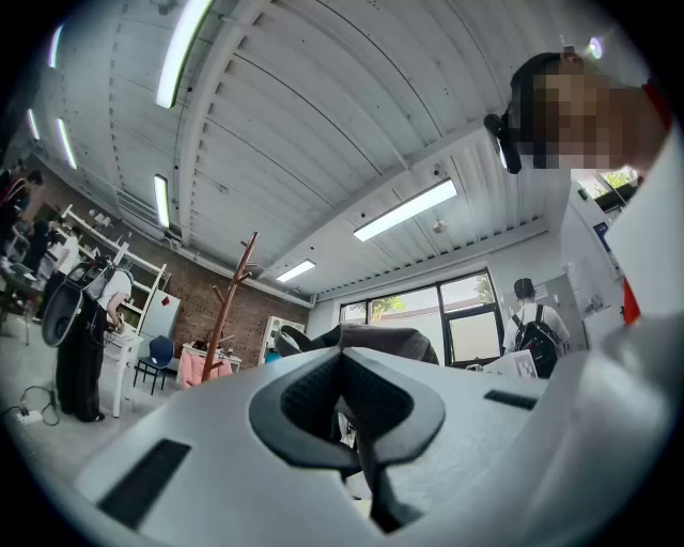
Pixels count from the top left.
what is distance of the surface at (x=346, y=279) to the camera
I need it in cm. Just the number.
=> 377
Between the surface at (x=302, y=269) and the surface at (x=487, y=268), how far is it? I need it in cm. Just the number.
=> 318
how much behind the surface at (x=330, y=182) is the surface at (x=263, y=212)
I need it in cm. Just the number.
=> 43
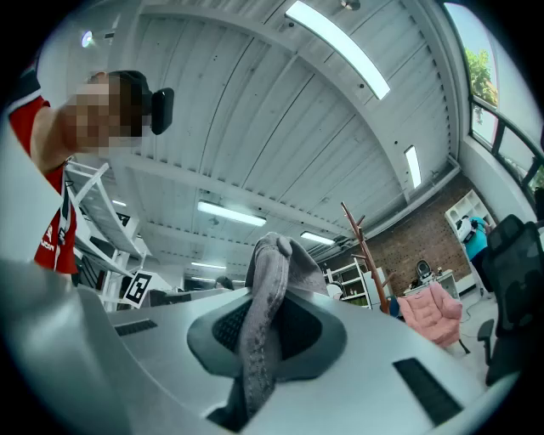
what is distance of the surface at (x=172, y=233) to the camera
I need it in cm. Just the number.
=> 284
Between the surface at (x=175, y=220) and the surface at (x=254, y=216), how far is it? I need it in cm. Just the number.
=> 195
